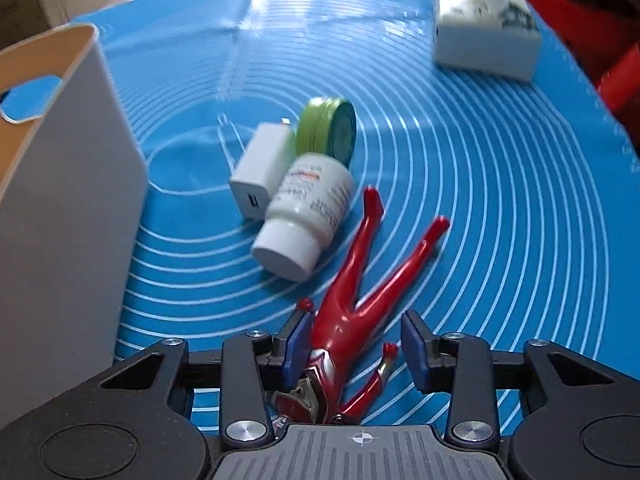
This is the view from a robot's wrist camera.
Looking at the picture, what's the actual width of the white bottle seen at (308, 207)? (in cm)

Roughly 3.5 centimeters.

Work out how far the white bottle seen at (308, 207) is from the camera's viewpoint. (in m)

Roughly 0.185 meters.

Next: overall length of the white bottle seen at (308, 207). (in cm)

Roughly 6.7 centimeters.

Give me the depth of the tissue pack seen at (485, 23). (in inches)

Roughly 10.5 inches.

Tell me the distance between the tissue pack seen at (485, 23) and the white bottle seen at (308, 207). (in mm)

Roughly 215 millimeters.

